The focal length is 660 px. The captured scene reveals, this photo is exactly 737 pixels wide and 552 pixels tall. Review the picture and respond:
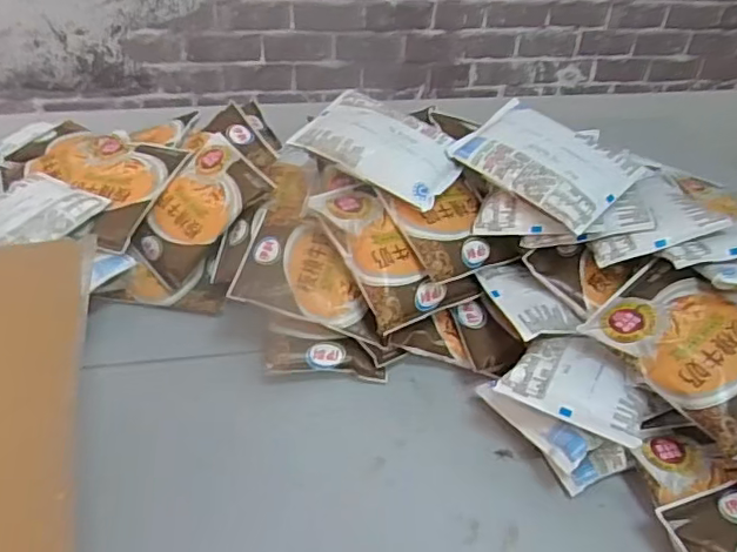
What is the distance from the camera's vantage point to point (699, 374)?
0.438 meters

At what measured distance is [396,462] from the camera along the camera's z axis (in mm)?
479

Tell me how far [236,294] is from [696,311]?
33.9 cm

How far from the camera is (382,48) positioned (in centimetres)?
108.9

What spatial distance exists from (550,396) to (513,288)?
0.099m

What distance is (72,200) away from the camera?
0.578m

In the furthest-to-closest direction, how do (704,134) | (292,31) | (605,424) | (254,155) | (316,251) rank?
(704,134), (292,31), (254,155), (316,251), (605,424)

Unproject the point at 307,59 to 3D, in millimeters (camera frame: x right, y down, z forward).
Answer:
(-99, -353, 1070)

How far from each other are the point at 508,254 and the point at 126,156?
366 millimetres

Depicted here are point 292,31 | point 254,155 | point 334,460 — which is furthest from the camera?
point 292,31

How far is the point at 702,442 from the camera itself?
0.460 metres

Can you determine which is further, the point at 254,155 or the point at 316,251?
the point at 254,155

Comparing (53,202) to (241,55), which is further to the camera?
(241,55)

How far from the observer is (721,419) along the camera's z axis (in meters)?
0.422

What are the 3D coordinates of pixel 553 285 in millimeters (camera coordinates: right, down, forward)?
(144, 8, 509)

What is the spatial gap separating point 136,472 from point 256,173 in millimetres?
277

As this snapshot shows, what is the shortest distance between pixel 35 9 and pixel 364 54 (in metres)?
0.486

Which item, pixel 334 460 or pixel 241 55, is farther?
pixel 241 55

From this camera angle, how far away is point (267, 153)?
2.037 feet

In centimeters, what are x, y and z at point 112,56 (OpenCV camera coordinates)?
(-38.3, -32.8, 99.1)

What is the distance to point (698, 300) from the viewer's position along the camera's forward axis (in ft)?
1.527

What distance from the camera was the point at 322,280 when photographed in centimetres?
52.9

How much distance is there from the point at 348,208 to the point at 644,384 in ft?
0.843
